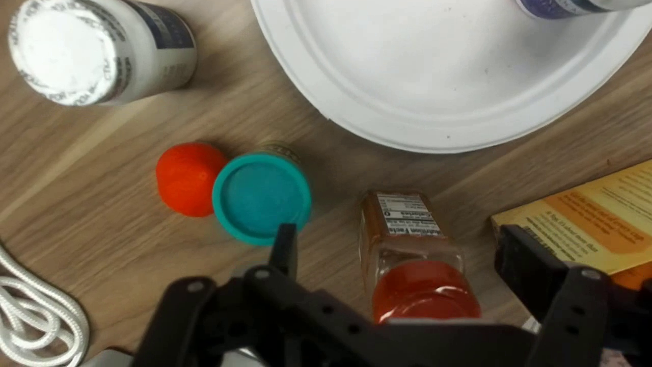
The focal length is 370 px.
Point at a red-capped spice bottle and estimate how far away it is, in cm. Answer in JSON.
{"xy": [407, 239], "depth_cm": 17.7}
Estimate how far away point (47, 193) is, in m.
0.250
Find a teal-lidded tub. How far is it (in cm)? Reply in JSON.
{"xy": [262, 197], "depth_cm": 19.4}
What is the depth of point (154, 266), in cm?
27.0
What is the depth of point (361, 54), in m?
0.214
